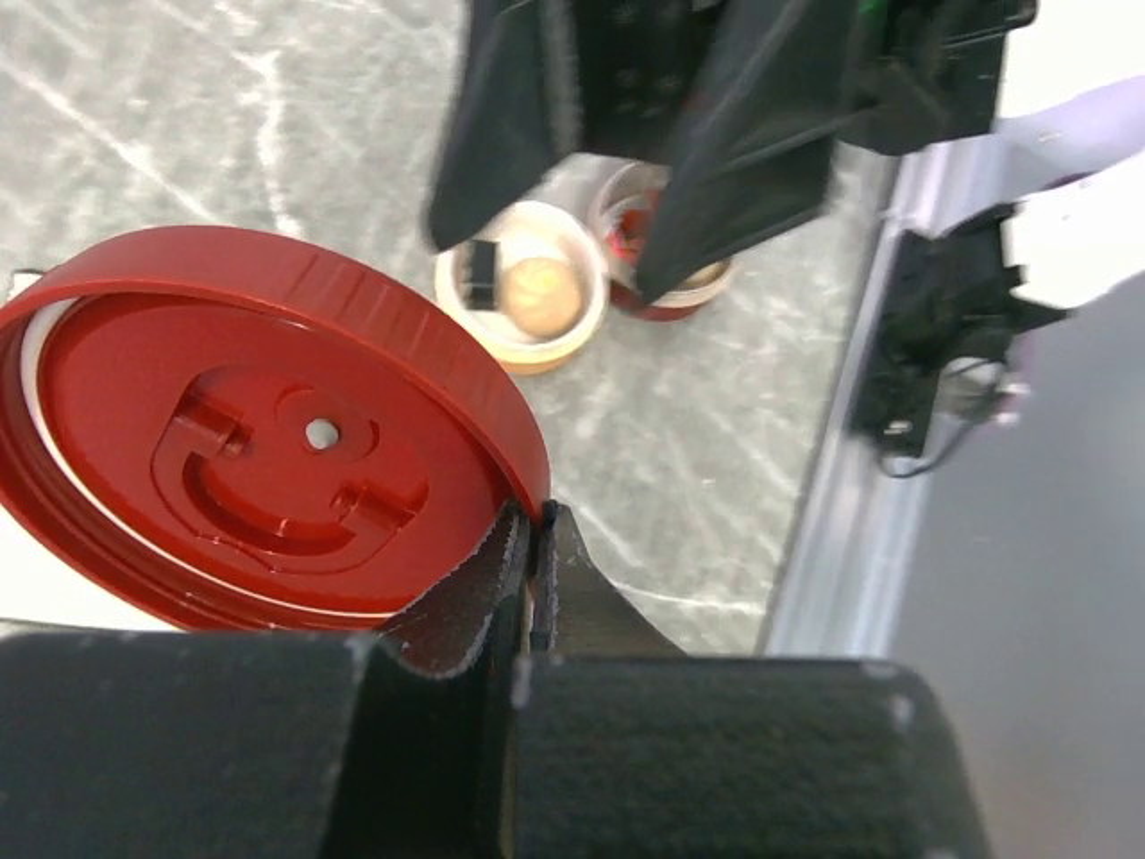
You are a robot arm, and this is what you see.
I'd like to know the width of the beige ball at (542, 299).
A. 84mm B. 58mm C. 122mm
B
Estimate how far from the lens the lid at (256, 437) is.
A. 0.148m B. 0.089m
A
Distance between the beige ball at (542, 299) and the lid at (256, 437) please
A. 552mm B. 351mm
B
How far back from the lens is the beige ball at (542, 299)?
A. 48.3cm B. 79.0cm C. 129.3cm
A
